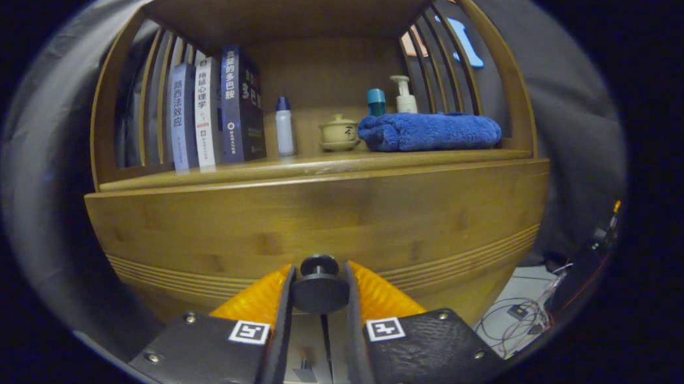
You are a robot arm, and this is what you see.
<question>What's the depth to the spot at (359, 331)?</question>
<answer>0.068 m, roughly.</answer>
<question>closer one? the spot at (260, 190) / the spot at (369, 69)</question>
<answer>the spot at (260, 190)</answer>
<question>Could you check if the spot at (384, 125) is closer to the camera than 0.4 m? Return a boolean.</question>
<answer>true</answer>
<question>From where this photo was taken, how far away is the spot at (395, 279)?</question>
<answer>Close to 0.157 m.</answer>
